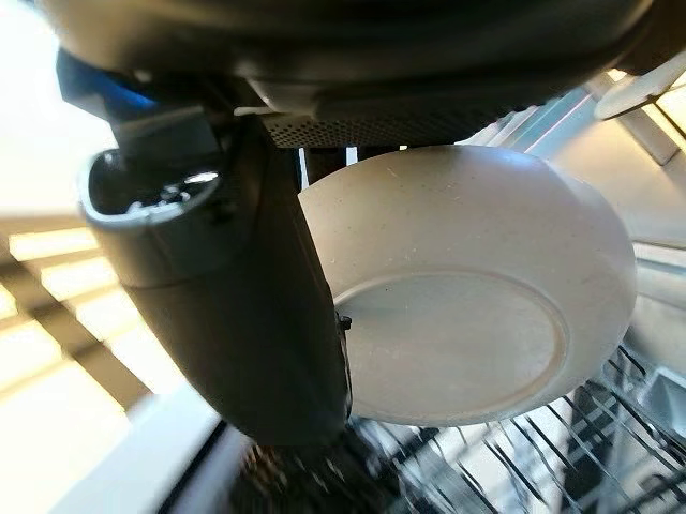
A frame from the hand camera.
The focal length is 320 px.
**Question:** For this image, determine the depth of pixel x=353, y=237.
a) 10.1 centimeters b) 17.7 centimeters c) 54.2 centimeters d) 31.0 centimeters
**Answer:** a) 10.1 centimeters

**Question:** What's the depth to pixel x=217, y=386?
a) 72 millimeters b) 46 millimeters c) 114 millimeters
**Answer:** a) 72 millimeters

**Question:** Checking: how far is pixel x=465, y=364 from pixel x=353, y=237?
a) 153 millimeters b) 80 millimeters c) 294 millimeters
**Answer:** b) 80 millimeters

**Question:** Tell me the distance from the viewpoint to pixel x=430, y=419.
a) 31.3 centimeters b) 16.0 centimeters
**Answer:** b) 16.0 centimeters

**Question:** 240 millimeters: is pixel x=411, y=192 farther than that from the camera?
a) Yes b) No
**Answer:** b) No

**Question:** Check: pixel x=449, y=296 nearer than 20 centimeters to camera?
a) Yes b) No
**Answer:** a) Yes

